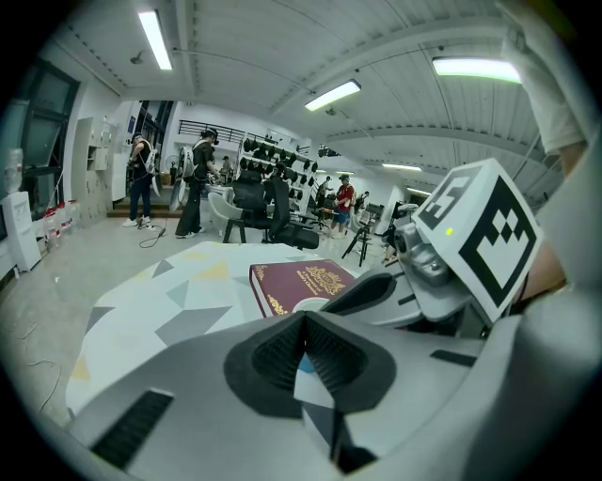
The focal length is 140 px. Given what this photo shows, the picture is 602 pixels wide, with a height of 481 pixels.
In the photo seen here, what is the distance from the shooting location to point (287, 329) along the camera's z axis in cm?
8.2

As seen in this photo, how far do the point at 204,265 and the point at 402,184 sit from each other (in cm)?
606.3

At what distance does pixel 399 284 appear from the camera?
0.10 m

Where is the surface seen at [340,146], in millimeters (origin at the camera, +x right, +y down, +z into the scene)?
(1269, -3000, 3840)

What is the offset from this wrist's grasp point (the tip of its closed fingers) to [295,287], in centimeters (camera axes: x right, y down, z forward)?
(-1.6, 2.6, 13.3)

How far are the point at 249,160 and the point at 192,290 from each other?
3.18 meters

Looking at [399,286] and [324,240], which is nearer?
[399,286]

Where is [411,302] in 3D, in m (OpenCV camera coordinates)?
(0.075, 0.041, 0.077)

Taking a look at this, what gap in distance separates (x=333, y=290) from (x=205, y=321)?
0.22m

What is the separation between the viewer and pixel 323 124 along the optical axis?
9.847 feet

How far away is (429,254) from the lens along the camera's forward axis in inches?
3.21

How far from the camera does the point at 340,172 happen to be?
177.95 inches

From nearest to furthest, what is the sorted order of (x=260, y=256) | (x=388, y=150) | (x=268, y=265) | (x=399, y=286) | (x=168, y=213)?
(x=399, y=286) < (x=268, y=265) < (x=260, y=256) < (x=168, y=213) < (x=388, y=150)

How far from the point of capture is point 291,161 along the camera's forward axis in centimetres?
314.5

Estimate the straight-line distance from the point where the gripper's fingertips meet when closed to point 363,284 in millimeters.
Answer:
60

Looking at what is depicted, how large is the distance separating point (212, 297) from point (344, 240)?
141.08 inches

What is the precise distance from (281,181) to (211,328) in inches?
63.99

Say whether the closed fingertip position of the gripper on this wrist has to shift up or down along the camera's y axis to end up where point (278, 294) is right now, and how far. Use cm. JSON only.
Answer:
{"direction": "down", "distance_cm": 3.0}

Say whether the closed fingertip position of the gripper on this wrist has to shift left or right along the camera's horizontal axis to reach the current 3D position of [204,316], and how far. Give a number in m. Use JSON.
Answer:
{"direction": "left", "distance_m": 0.157}

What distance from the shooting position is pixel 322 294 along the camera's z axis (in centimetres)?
24.1

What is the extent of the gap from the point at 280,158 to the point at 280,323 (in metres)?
3.60

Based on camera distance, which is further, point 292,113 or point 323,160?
point 323,160

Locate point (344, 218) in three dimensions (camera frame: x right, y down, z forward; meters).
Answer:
(1.081, -0.573, 3.330)

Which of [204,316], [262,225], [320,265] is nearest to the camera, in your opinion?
[204,316]

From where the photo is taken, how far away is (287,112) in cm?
271.6

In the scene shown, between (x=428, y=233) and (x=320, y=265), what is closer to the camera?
(x=428, y=233)

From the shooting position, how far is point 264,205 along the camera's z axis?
2055 mm
